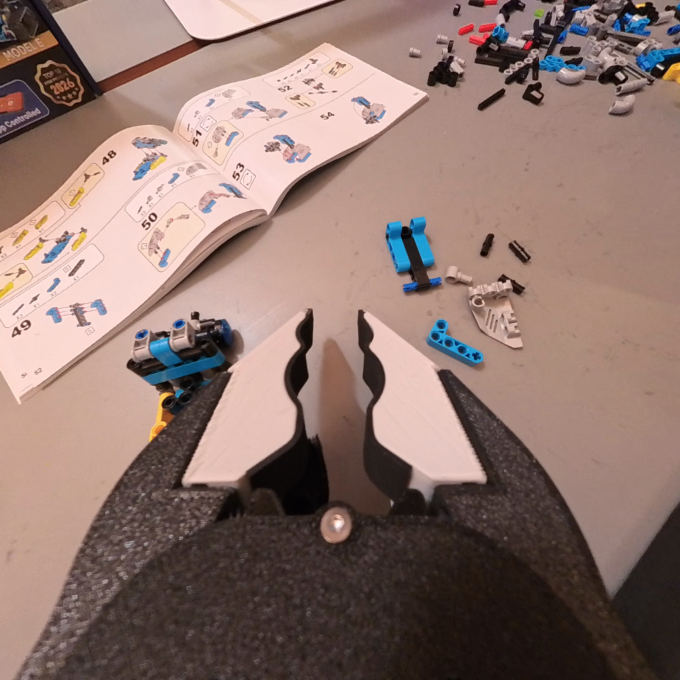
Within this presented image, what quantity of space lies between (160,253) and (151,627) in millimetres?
194

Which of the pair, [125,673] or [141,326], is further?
[141,326]

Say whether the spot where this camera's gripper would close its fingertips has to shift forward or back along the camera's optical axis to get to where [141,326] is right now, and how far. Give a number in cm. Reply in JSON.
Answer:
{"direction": "forward", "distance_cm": 2.7}

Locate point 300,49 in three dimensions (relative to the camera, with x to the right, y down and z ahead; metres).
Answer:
(-0.039, -0.287, 0.282)

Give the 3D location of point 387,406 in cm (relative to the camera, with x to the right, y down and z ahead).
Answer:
(1.3, 1.9, 8.1)

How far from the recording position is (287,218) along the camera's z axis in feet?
0.678

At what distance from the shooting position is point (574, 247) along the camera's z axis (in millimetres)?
190

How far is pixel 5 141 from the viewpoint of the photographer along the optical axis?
0.797ft

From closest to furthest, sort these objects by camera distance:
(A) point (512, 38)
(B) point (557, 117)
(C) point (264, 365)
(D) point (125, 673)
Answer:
(D) point (125, 673)
(C) point (264, 365)
(B) point (557, 117)
(A) point (512, 38)

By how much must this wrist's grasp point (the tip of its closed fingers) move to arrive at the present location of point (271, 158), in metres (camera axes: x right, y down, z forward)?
(-0.050, -0.118, 0.055)

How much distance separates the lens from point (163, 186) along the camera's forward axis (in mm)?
194

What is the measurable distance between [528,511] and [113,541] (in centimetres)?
8.0

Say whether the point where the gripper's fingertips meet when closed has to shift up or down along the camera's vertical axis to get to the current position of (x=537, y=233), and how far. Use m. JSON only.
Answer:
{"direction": "up", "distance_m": 0.058}

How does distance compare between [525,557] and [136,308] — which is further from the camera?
[136,308]

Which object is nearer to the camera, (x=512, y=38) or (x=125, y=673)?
(x=125, y=673)

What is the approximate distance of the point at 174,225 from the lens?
185 mm

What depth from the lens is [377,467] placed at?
2.94 inches

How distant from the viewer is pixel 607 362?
0.162m

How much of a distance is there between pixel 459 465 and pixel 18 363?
0.241 metres

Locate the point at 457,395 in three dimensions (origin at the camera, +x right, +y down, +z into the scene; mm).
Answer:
(35, 16, 85)

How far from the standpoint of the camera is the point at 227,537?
0.050 meters

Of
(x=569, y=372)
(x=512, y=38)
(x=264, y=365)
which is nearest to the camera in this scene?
(x=264, y=365)

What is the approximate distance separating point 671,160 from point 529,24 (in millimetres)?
201

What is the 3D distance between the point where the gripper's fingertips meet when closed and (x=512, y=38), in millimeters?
328

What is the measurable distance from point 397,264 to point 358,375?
2.97 inches

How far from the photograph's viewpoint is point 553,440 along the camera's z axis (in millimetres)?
148

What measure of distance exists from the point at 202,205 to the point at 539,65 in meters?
0.320
